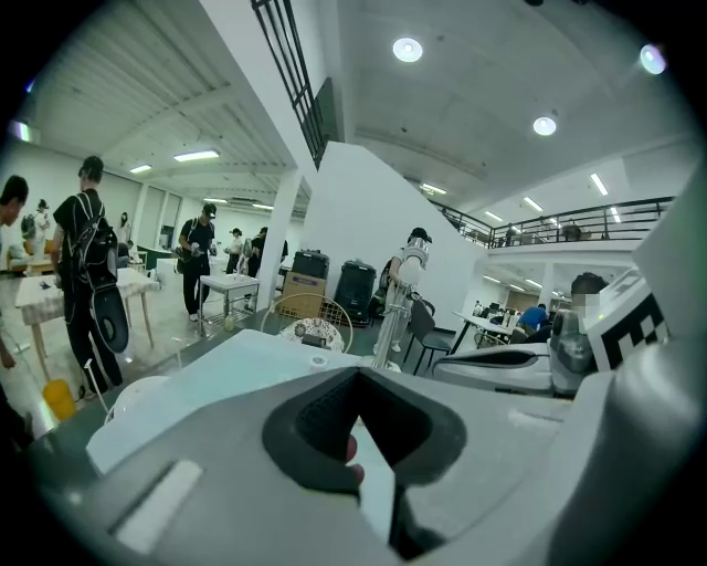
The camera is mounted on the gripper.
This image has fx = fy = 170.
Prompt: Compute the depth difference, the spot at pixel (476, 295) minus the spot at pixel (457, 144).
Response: 2.33 m more distance.

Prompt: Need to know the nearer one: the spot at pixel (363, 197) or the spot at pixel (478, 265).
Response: The spot at pixel (363, 197), I think.

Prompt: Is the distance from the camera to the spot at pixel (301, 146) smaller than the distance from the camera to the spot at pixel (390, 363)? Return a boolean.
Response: false

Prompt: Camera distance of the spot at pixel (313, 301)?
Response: It's about 2.47 m away.

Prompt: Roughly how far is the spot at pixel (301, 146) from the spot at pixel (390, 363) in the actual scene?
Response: That's roughly 2.98 m.

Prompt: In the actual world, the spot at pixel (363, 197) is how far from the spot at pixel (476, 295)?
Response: About 6.20 m apart.

